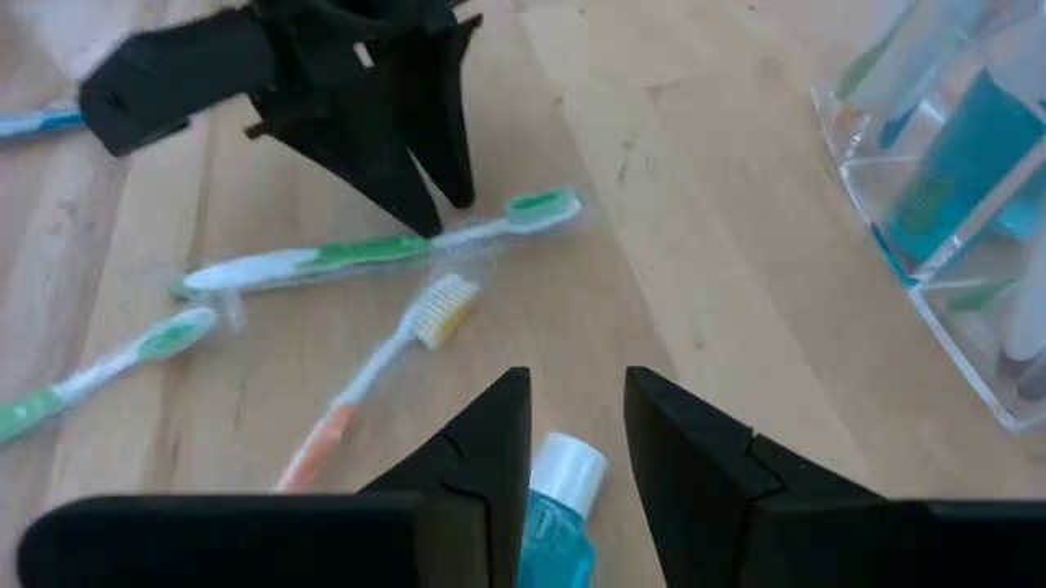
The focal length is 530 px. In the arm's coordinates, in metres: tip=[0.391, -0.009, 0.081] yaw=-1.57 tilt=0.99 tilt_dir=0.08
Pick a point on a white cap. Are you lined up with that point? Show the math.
White cap: at (567, 467)
Spot straight below the gripper: (585, 478)
Offset right in the picture ~ -0.005 m
Offset up in the picture ~ 0.002 m
Picture right, in the arm's axes = (cos(yaw), sin(yaw)) = (cos(-1.57), sin(-1.57)) = (0.001, -1.000)
Picture up, in the arm's axes = (-sin(yaw), cos(yaw)) = (1.000, 0.001)
Move = offset right * picture right + offset up * picture up = -0.005 * (0.001, -1.000) + 0.002 * (1.000, 0.001) = (0.002, 0.005) m
New position = tip + move = (0.391, -0.009) + (0.002, 0.005) = (0.393, -0.004) m
Distance to move = sqrt(0.002**2 + 0.005**2) = 0.005 m
Lined up (within 0.02 m)? 0.005 < 0.02, so yes
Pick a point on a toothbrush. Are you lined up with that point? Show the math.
Toothbrush: at (183, 329)
Spot straight below the gripper: (585, 478)
Offset right in the picture ~ -0.156 m
Offset up in the picture ~ 0.062 m
Picture right, in the arm's axes = (cos(yaw), sin(yaw)) = (cos(-1.57), sin(-1.57)) = (0.001, -1.000)
Picture up, in the arm's axes = (-sin(yaw), cos(yaw)) = (1.000, 0.001)
Move = offset right * picture right + offset up * picture up = -0.156 * (0.001, -1.000) + 0.062 * (1.000, 0.001) = (0.062, 0.156) m
New position = tip + move = (0.391, -0.009) + (0.062, 0.156) = (0.453, 0.147) m
Distance to move = sqrt(0.062**2 + 0.156**2) = 0.168 m
Lined up (within 0.02 m)? 0.168 >= 0.02, so no
